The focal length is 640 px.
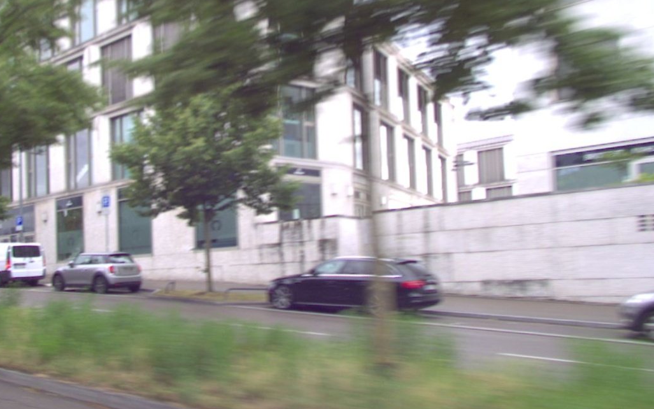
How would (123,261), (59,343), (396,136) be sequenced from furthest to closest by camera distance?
(396,136) > (123,261) > (59,343)

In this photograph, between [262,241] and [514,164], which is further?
[514,164]

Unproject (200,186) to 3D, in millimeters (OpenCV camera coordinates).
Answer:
(-3937, -553, 19555)

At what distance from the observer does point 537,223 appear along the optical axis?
20.8 m

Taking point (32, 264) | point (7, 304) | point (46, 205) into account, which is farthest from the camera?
point (46, 205)

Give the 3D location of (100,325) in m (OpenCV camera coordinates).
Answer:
(-3.07, 1.59, 8.23)

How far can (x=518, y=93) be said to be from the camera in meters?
6.21

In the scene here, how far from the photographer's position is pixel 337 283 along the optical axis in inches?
624

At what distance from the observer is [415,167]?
43.2 metres

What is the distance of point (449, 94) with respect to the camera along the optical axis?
6.40 m

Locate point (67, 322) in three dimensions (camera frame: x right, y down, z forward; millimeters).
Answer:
(-3581, 1584, 8301)

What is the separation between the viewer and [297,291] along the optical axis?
1641 centimetres

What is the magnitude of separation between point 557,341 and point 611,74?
294 inches

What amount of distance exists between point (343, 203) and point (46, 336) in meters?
23.0

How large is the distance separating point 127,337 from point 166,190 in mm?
11859

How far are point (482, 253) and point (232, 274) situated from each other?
10737 mm

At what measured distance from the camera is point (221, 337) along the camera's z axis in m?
6.51

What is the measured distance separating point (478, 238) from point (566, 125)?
258 inches

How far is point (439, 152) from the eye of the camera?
161ft

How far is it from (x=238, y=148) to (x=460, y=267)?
8.57 metres

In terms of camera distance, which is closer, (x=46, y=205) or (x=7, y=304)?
(x=7, y=304)

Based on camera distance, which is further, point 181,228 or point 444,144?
point 444,144

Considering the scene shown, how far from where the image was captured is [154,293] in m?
19.5
